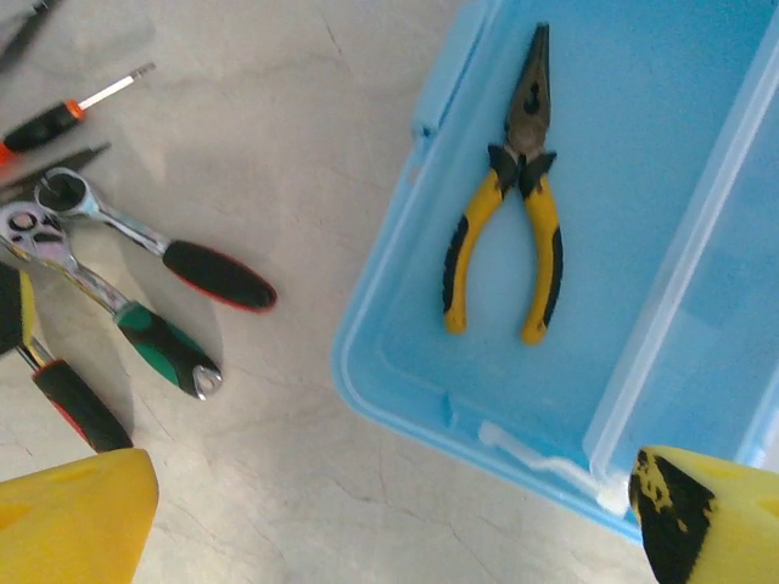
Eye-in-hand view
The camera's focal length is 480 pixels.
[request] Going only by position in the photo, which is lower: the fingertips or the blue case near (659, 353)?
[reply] the fingertips
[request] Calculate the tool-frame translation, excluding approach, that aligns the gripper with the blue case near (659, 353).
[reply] right by 13.7 cm and down by 6.0 cm
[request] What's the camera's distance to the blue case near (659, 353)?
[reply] approximately 23.9 cm
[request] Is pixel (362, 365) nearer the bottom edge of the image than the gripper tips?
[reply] no
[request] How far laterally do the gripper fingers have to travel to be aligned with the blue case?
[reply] right by 13.7 cm
